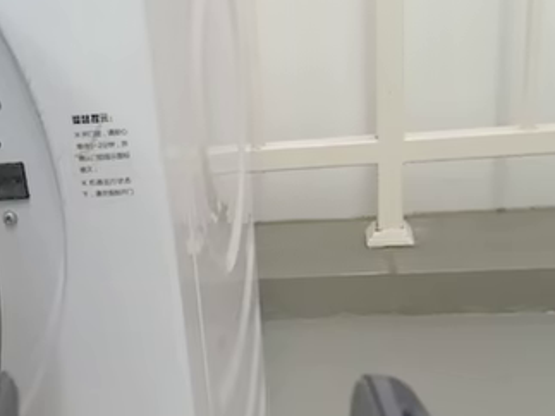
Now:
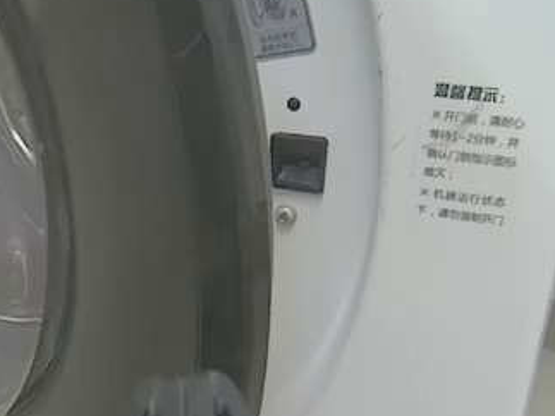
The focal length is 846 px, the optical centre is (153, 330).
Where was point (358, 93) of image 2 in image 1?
[32, 130]
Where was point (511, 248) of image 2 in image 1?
[142, 208]
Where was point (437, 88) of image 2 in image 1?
[73, 119]
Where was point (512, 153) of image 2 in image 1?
[126, 150]
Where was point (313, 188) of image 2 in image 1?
[23, 195]
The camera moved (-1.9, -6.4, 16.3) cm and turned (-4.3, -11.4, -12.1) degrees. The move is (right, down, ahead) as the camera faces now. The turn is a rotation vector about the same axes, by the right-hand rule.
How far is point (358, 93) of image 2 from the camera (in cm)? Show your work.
Same point in image 1: (32, 130)
Lens distortion: small
With the camera's turn undone = (32, 130) rotated by (4.3, 11.4, 12.1) degrees = (251, 59)
Disparity in x = 251 − 358 = -107 px
Pixels from centre = 251 − 153 = 98 px
Depth = (focal length × move right − pixels from centre × move ahead) / disparity = (846 × (-1.9) − 98 × 16.3) / (-107) = (-1607.4 − 1597.4) / (-107) = -3204.8 / (-107) = 30.0 cm
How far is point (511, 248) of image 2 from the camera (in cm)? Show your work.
Same point in image 1: (142, 208)
Lens distortion: small
With the camera's turn undone = (142, 208) rotated by (4.3, 11.4, 12.1) degrees = (346, 158)
Disparity in x = 346 − 511 = -165 px
Pixels from centre = 346 − 153 = 193 px
Depth = (focal length × move right − pixels from centre × move ahead) / disparity = (846 × (-1.9) − 193 × 16.3) / (-165) = (-1607.4 − 3145.9) / (-165) = -4753.3 / (-165) = 28.8 cm
